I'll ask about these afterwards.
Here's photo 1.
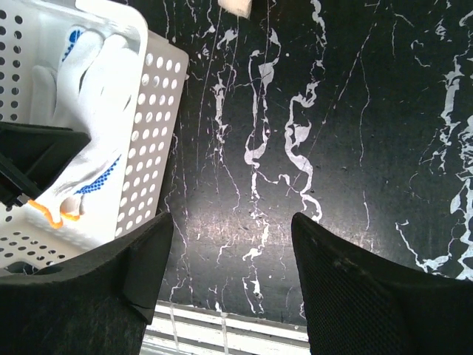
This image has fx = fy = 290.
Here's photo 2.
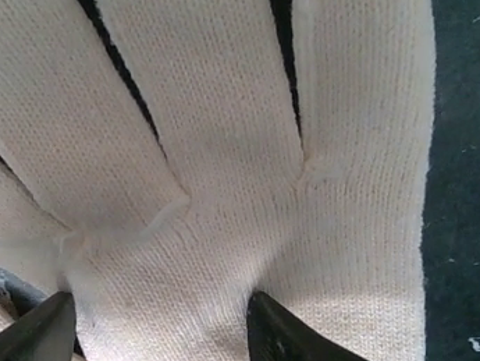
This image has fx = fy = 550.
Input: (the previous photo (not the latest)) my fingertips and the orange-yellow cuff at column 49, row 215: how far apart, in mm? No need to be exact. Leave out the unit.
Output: 300
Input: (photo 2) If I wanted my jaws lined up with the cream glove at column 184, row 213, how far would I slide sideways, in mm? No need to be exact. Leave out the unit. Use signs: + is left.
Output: -6
